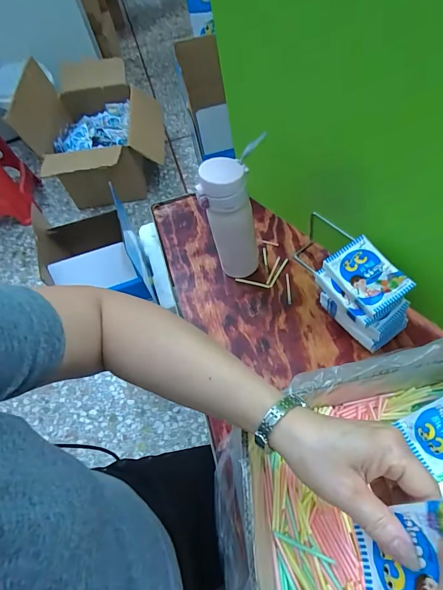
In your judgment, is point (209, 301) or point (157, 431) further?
point (157, 431)

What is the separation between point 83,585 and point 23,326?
0.178 metres

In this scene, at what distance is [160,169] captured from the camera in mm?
1916

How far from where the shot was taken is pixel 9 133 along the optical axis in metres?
2.051

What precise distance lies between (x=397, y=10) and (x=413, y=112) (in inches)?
7.97

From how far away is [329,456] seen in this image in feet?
0.723

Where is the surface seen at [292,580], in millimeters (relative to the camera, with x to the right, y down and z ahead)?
(68, 270, 294)

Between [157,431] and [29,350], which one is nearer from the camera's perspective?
[29,350]

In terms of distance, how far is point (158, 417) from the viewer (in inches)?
45.19

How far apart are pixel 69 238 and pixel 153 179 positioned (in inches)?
36.22

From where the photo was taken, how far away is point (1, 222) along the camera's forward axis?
1896 mm

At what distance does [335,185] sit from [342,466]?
1.711 feet

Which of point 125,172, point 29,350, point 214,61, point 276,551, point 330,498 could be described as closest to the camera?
point 330,498

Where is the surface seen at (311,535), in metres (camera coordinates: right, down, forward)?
(0.091, 0.241, 0.314)

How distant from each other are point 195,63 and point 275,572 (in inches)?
38.99

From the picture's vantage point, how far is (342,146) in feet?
1.719

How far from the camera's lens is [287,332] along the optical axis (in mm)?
558

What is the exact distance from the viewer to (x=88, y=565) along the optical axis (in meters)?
0.213

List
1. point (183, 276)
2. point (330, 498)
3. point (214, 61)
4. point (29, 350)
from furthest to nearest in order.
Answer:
point (214, 61)
point (183, 276)
point (29, 350)
point (330, 498)

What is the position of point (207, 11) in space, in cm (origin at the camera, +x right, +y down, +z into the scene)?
(-4.0, -136.8, 193.3)

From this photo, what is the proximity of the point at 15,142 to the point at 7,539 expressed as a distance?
2.301m

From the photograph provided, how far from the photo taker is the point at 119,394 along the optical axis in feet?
4.001

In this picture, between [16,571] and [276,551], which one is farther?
[276,551]
